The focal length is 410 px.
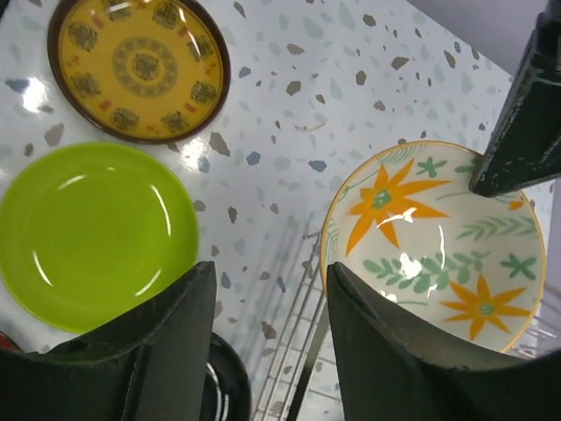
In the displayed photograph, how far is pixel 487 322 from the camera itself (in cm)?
22.0

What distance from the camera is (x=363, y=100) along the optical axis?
1.563 ft

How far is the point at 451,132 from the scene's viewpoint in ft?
1.758

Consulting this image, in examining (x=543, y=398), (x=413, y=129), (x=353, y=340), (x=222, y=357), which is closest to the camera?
(x=543, y=398)

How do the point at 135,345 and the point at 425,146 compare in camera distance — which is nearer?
the point at 135,345

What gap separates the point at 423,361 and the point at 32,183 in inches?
12.67

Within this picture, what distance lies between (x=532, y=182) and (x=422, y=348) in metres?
0.170

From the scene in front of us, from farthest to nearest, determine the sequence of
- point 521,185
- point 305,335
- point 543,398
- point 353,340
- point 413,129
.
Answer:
point 413,129 → point 305,335 → point 521,185 → point 353,340 → point 543,398

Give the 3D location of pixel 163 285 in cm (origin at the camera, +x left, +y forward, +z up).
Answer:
(9.9, 34.5, -6.3)

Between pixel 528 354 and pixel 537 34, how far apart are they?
0.522m

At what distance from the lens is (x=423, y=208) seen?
24.2 centimetres

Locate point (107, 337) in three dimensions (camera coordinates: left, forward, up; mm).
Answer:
(34, 80, -25)

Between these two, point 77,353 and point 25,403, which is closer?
point 25,403

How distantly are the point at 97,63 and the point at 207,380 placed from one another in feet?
0.940

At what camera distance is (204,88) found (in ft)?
1.256

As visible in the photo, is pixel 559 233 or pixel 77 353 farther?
pixel 559 233

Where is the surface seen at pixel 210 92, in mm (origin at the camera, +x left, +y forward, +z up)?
(65, 383, 109)

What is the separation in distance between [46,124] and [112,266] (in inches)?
4.95

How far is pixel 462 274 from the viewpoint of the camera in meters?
0.240

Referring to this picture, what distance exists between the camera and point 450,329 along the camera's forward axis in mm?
230

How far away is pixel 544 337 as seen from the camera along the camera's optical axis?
570mm

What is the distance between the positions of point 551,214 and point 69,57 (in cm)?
65.5

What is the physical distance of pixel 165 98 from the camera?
14.49 inches
